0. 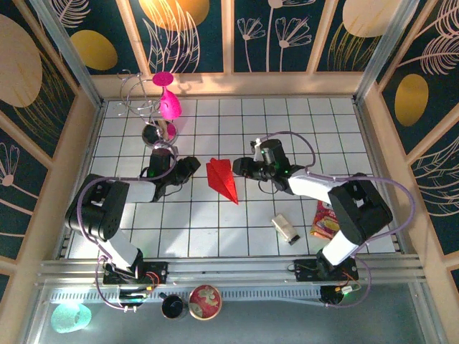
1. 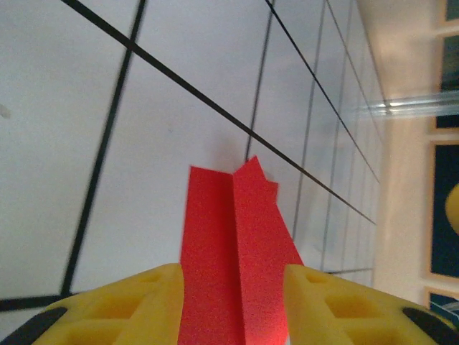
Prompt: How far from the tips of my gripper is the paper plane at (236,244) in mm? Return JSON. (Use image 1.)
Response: {"result_mm": 89}

